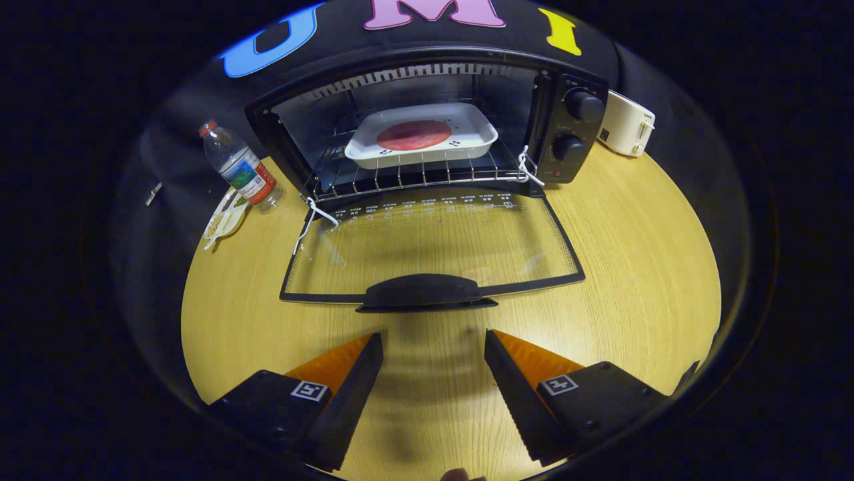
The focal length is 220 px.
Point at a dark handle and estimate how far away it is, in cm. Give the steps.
Position in the image: (423, 294)
Opposite edges: (364, 294), (480, 290)
Size in pixels = sqrt((480 - 364)^2 + (294 - 290)^2) = 116 px
Real size ≈ 9.9 cm
Depth = focal length * real size / size in pixels = 220 * 9.9 / 116 = 18.8 cm
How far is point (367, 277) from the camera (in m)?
0.21
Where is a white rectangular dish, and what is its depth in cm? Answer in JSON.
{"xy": [421, 137], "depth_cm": 19.2}
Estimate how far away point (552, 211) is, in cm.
21.7
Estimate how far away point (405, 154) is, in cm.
18.1
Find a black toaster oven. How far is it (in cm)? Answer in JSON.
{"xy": [574, 127], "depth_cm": 15.0}
